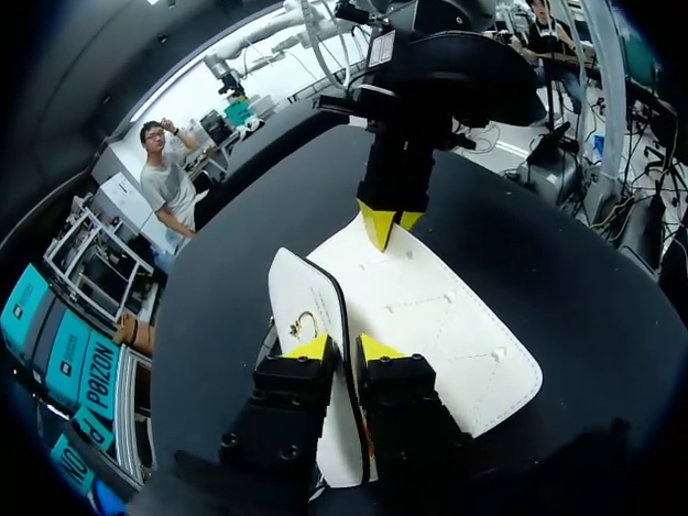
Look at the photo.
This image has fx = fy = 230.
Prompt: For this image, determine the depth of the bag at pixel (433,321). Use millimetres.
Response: 128 millimetres

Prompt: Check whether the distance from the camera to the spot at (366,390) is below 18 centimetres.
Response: yep

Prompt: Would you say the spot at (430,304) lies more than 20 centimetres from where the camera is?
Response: nope

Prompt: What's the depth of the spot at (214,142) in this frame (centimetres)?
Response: 364.1 centimetres

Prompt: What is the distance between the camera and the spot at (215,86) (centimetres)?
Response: 300.6 centimetres

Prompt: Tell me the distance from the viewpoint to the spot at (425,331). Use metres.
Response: 0.127 metres

